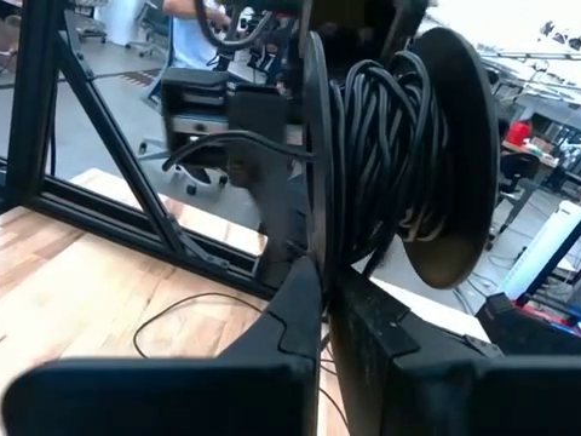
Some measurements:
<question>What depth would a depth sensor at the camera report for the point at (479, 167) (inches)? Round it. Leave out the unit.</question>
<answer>4</answer>
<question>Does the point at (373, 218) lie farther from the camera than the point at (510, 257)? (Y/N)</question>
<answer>N</answer>
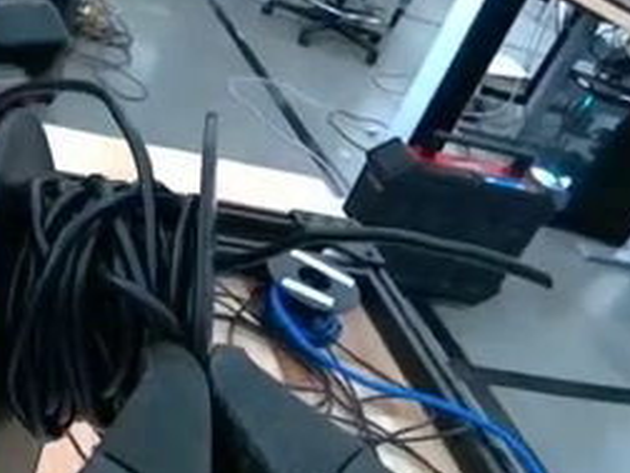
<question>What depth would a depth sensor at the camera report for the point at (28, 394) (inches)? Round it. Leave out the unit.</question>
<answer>5</answer>
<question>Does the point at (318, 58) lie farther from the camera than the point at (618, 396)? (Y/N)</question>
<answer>Y</answer>
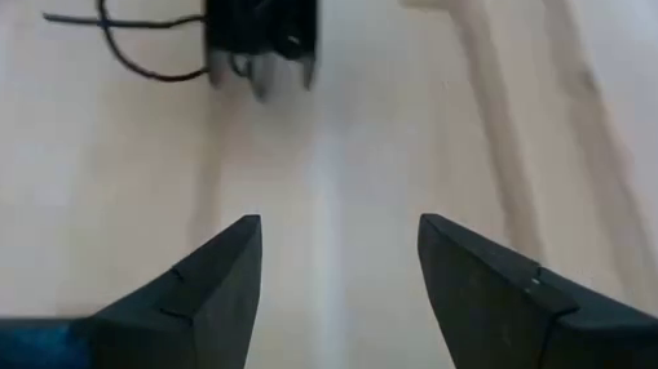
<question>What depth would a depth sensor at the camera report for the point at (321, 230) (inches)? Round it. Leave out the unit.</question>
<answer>6</answer>
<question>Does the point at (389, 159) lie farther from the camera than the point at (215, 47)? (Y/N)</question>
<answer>Y</answer>
